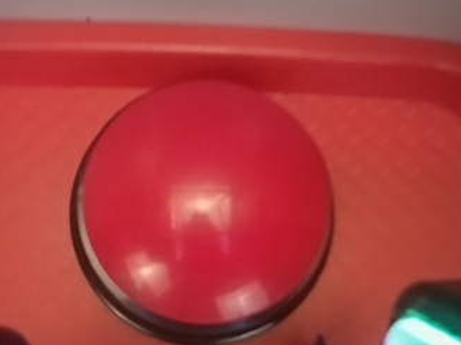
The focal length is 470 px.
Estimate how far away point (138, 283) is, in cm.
12.3
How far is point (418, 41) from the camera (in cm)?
16.1
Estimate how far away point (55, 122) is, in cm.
16.9
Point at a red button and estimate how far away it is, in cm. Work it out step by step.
Location: (204, 215)
Opposite edges: (73, 212), (330, 212)
Span in the image = 330 − 73 = 257 px
Real span ≈ 7.4 cm
Distance from the camera = focal length × real span ÷ span in the image = 470 × 7.4 ÷ 257 = 13.5 cm
